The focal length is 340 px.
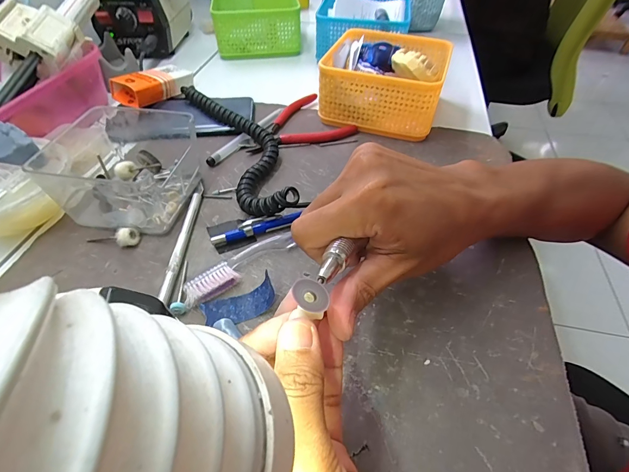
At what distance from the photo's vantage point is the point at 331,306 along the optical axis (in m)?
0.17

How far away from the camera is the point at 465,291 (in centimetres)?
25.2

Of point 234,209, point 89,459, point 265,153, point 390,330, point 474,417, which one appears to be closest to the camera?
point 89,459

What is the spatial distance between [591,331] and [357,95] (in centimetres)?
118.5

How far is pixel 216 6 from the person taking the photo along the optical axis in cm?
56.1

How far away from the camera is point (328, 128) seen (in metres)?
0.40

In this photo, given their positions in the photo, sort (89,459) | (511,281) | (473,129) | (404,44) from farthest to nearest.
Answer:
1. (404,44)
2. (473,129)
3. (511,281)
4. (89,459)

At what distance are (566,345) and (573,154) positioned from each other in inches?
69.72

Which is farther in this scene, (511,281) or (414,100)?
(414,100)

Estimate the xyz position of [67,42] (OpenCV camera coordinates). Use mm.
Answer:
(-256, -200, 355)

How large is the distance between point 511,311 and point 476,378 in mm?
60

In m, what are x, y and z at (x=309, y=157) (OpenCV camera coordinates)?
(-0.005, -0.081, 0.357)

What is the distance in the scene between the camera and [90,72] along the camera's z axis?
0.39 m

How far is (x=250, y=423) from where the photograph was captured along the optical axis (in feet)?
0.25

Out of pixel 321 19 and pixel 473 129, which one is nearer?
pixel 473 129

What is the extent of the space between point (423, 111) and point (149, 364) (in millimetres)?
356

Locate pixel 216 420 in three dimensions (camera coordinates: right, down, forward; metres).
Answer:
(-0.019, 0.035, 0.066)

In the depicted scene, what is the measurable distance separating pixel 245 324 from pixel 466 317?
0.15m

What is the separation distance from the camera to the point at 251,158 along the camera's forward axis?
0.36 metres

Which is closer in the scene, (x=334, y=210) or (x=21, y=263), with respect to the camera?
(x=334, y=210)

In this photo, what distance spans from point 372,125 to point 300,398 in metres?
0.32

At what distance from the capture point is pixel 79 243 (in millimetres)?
278

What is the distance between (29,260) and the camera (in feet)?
0.88
